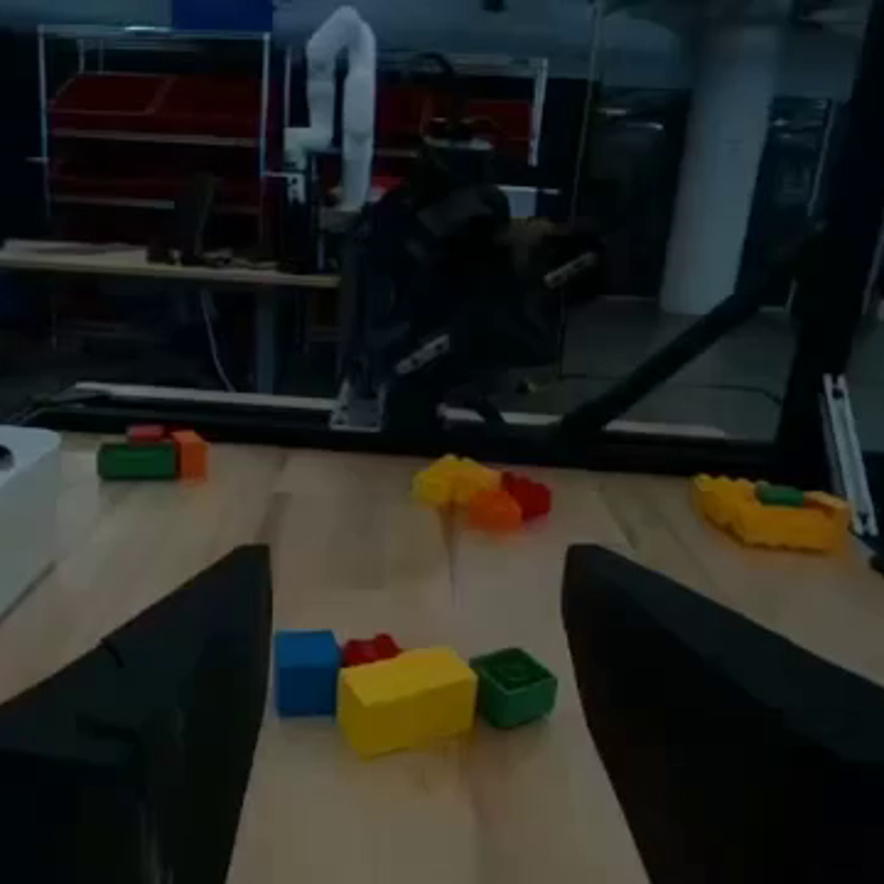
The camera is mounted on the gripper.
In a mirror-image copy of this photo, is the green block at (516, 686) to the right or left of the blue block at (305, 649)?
left

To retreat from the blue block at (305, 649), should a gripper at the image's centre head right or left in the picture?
right

